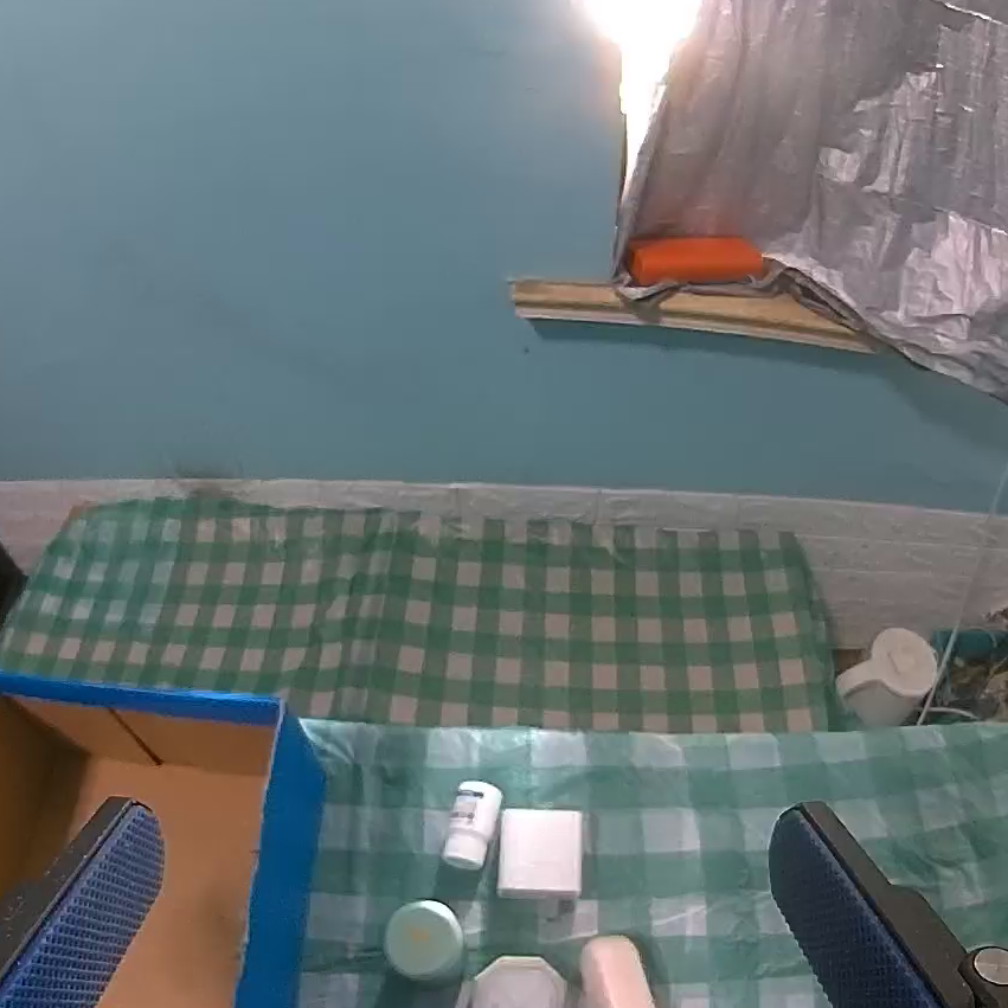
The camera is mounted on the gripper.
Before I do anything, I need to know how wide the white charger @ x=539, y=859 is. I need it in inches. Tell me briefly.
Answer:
Looks like 1.9 in.
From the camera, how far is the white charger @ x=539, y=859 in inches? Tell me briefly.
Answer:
Roughly 15.7 in.
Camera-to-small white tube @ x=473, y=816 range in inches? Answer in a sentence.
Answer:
The small white tube @ x=473, y=816 sits about 16.4 in away.
